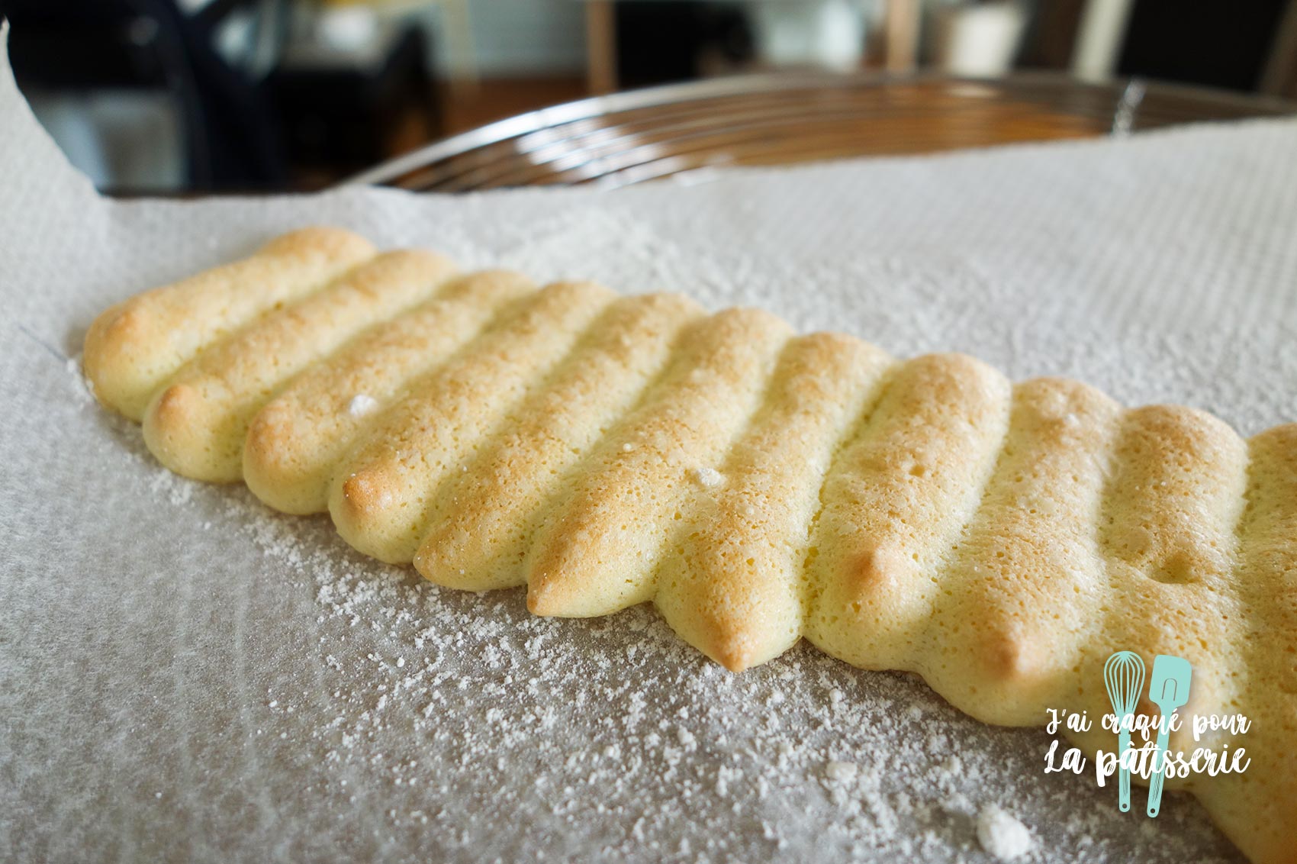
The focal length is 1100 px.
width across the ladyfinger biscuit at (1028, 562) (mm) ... 26
